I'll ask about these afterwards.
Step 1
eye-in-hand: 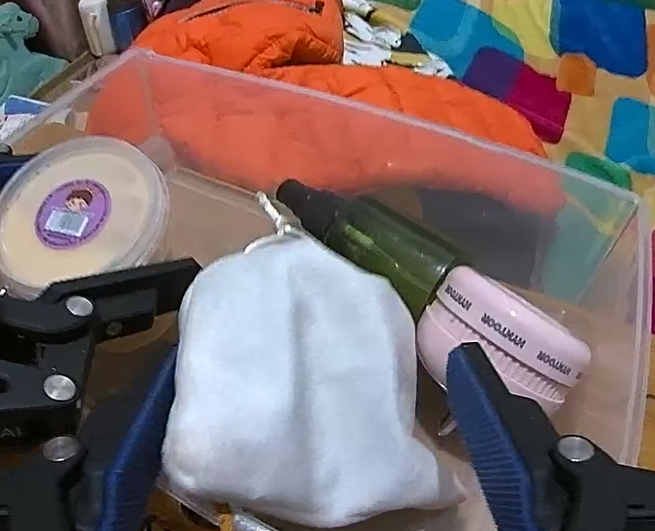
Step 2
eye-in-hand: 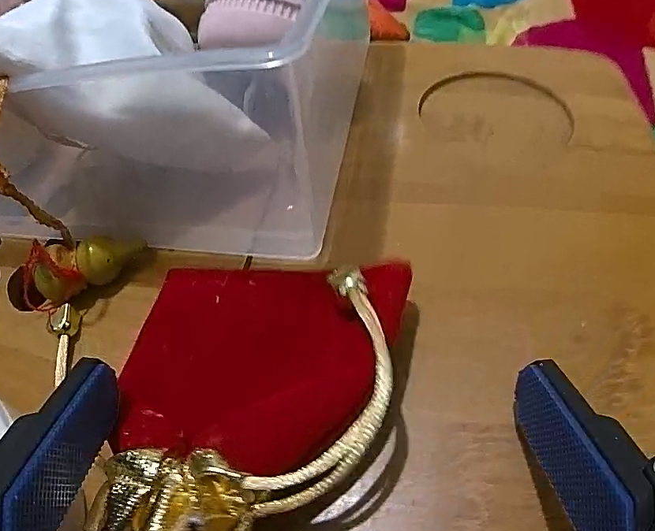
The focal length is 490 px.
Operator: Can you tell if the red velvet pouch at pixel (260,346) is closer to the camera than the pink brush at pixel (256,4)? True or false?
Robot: true
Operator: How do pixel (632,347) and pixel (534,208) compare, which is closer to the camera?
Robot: pixel (632,347)
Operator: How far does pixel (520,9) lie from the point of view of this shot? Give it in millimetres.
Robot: 468 millimeters
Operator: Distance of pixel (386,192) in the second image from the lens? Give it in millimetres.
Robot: 172 millimeters
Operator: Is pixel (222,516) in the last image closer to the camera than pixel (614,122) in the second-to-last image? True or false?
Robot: true
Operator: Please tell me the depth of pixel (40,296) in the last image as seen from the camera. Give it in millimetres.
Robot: 158 millimeters
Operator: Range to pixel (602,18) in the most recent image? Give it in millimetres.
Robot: 403 millimeters
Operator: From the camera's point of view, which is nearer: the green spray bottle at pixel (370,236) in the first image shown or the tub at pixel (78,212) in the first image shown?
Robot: the tub
